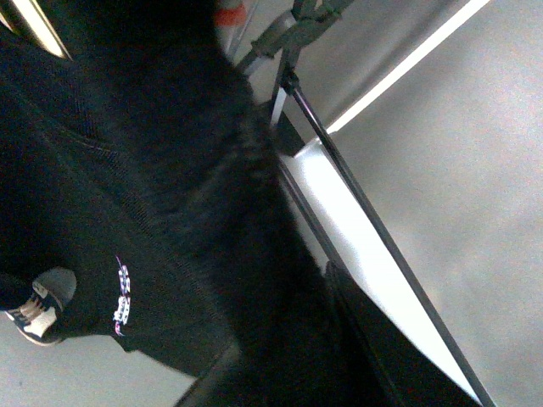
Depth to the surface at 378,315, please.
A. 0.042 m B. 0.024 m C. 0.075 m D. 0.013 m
C. 0.075 m
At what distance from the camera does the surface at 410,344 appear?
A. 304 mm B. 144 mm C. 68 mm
C. 68 mm
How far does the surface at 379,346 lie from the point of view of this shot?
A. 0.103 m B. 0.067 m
B. 0.067 m
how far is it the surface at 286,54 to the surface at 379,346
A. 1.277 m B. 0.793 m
B. 0.793 m
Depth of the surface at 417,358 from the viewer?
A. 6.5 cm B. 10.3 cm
A. 6.5 cm
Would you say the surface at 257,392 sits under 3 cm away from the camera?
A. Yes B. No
B. No
